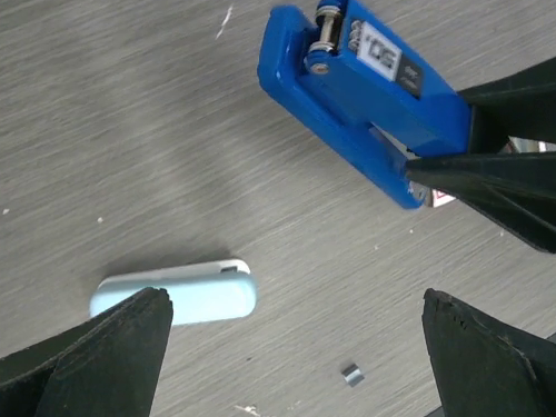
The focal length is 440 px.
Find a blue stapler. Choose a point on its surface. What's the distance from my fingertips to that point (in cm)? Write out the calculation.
Where the fingertips would meet: at (294, 297), depth ~ 14.9 cm
Blue stapler: at (344, 75), depth ~ 14.3 cm
Forward = object depth - fingertip depth = 14.3 - 14.9 = -0.6 cm
Right of the fingertips ~ 1.6 cm
Down from the fingertips ~ -7.3 cm
Total distance = sqrt(forward**2 + right**2 + down**2) = sqrt((-0.6)**2 + 1.6**2 + (-7.3)**2) = 7.5 cm
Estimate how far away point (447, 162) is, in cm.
18.7
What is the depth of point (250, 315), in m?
0.339
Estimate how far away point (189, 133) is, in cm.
30.2
